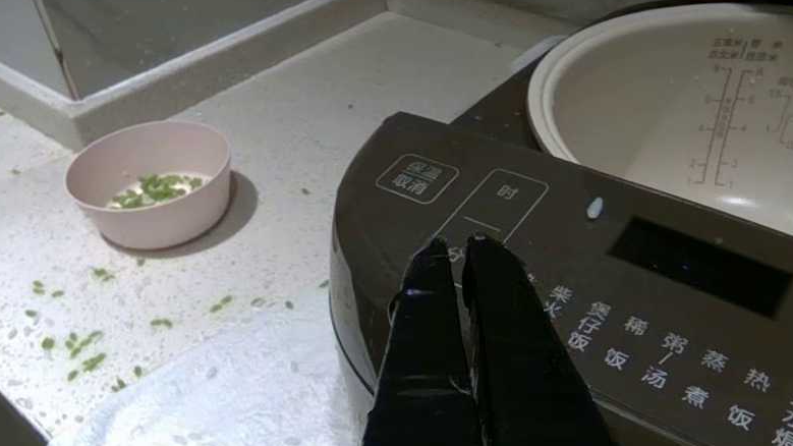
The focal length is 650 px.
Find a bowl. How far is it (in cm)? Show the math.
Pixel: (157, 148)
Edge pixels: (65, 185), (230, 185)
Span in pixels = 230 - 65 = 165 px
Actual span ≈ 12.3 cm
Depth = focal length · actual span / span in pixels = 650 · 12.3 / 165 = 48.5 cm
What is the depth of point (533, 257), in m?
0.171
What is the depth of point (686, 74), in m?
0.369
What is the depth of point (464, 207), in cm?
18.6
